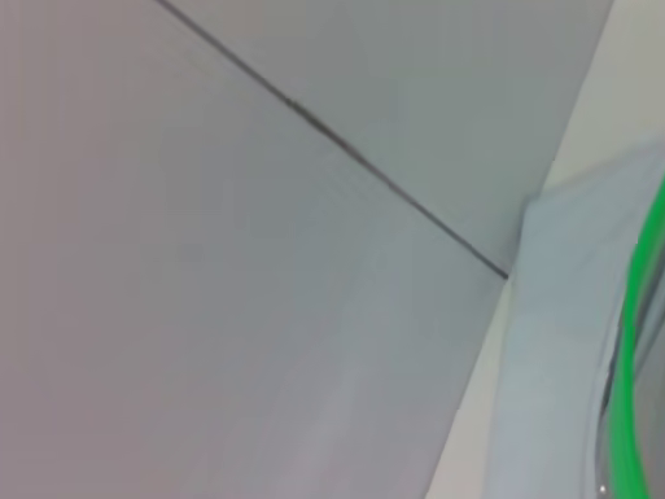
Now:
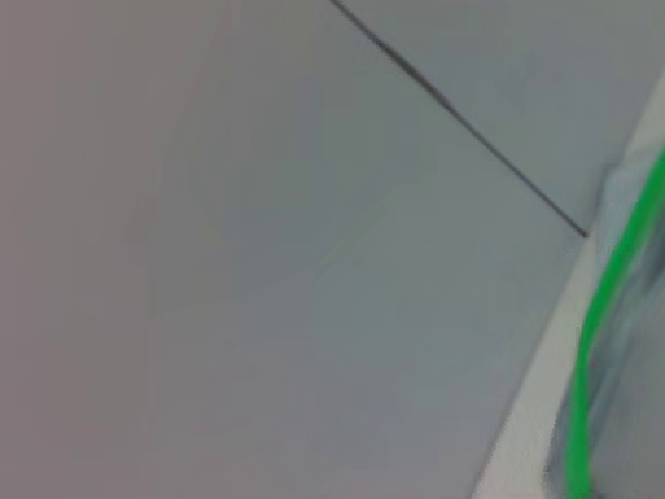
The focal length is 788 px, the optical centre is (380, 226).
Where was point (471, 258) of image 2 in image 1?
[389, 309]
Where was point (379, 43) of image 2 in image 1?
[281, 94]
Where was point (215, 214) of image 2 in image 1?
[109, 286]
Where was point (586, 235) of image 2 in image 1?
[506, 276]
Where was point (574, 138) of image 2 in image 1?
[489, 178]
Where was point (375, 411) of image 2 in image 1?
[295, 479]
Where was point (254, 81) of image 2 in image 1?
[147, 141]
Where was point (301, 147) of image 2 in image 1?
[202, 207]
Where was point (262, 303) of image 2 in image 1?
[166, 377]
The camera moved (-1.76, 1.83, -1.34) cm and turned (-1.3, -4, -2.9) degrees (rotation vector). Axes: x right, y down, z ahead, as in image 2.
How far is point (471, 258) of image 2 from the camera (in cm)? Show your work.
In image 1: (389, 309)
Lens distortion: small
Corrected for the turn = (389, 309) rotated by (1.3, 4, 2.9) degrees = (440, 293)
Disparity in y = 293 - 258 = 35 px
Pixels from centre = 293 - 226 = 67 px
Depth = (focal length * move down - pixels from centre * move ahead) / disparity = (788 * 1.83 - 67 * (-1.34)) / 35 = (1442.04 - (-89.78)) / 35 = 1531.82 / 35 = 43.8 cm
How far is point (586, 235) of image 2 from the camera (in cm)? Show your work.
In image 1: (506, 276)
Lens distortion: small
Corrected for the turn = (506, 276) rotated by (1.3, 4, 2.9) degrees = (561, 266)
Disparity in y = 266 - 235 = 31 px
Pixels from centre = 266 - 226 = 40 px
Depth = (focal length * move down - pixels from centre * move ahead) / disparity = (788 * 1.83 - 40 * (-1.34)) / 31 = (1442.04 - (-53.6)) / 31 = 1495.64 / 31 = 48.2 cm
